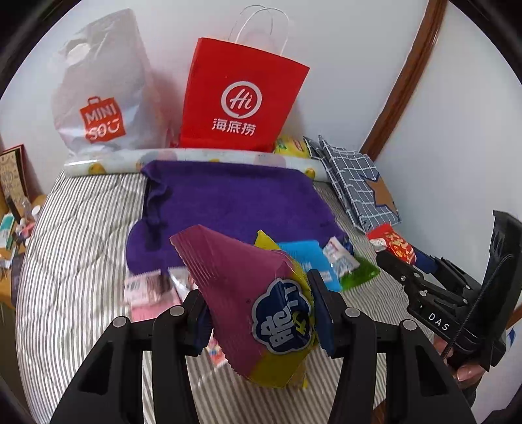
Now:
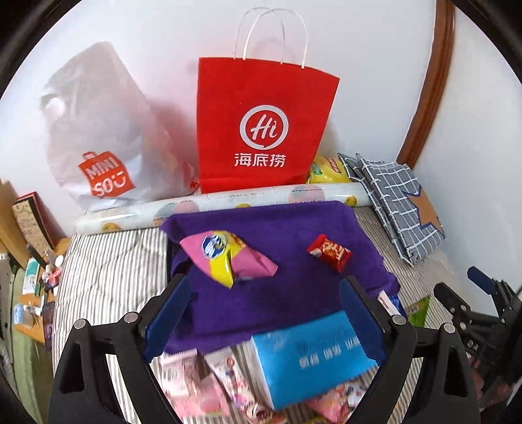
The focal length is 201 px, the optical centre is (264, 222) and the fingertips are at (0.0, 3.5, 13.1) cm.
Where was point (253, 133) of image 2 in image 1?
[232, 103]
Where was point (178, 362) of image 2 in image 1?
[142, 278]
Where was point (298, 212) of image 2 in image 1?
[262, 173]
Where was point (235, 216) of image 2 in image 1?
[207, 168]
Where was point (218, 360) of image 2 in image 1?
[180, 274]
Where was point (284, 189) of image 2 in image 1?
[251, 153]
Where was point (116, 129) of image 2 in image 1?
[124, 79]
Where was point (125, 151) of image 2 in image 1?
[126, 99]
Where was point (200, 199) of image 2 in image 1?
[179, 150]
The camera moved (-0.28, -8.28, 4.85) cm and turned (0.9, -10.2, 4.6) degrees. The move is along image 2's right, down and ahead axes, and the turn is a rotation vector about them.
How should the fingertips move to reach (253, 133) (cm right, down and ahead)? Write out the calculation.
Same point in image 1: (232, 103)
Lens distortion: too large to triangulate
Depth ≈ 31.9 cm
Right of the camera ≈ -1.9 cm
Down from the camera ≈ -15.2 cm
From the fingertips = (right, down, depth) - fingertips = (-1.9, -15.2, 31.9) - (0.0, 3.5, 13.1) = (-1.9, -18.7, 18.8) cm
Between the fingers? no
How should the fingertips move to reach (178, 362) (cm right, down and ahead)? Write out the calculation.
Same point in image 1: (142, 278)
Lens distortion: too large to triangulate
Depth ≈ 18.3 cm
Right of the camera ≈ -10.5 cm
Down from the camera ≈ 16.9 cm
From the fingertips = (right, down, depth) - fingertips = (-10.5, 16.9, 18.3) - (0.0, 3.5, 13.1) = (-10.5, 13.4, 5.2) cm
Between the fingers? no
